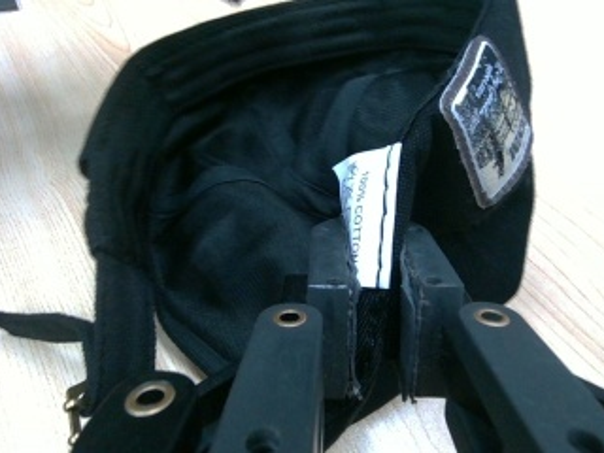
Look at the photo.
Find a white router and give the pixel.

I don't see any white router in this image.

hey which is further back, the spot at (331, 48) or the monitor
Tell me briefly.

I don't see any monitor in this image.

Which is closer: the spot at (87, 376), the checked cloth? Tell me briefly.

This photo doesn't show any checked cloth.

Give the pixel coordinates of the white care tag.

(372, 214)

